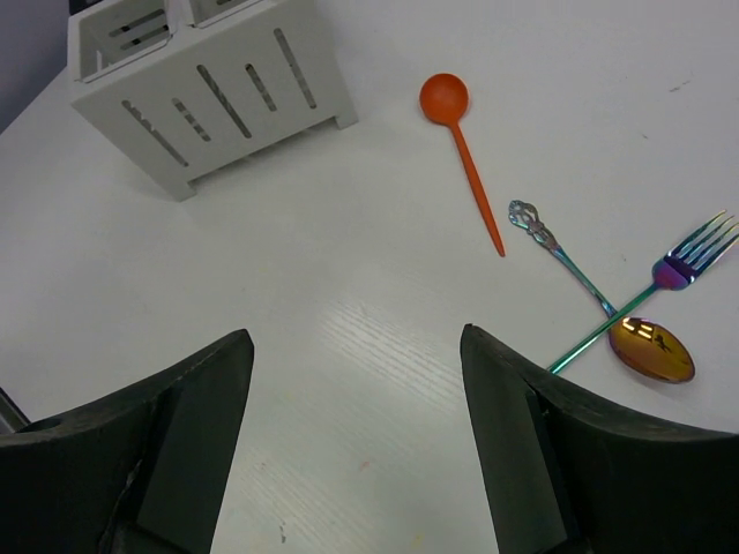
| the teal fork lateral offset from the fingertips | Right: 21.2 cm |
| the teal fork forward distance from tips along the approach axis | 11.7 cm |
